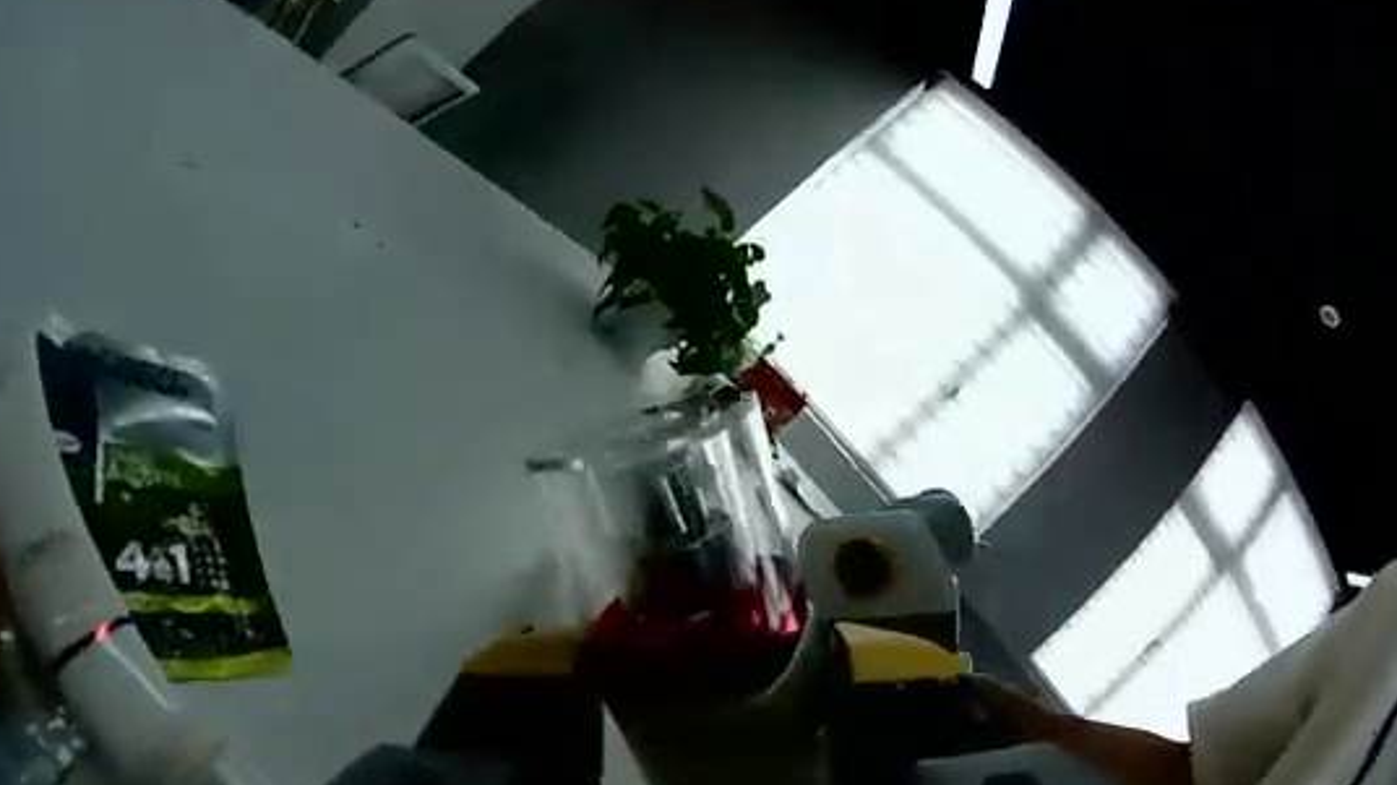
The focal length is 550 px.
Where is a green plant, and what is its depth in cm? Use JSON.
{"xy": [671, 264], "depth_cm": 96.1}
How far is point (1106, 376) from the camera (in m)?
2.134
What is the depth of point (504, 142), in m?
2.883
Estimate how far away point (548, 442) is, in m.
0.494
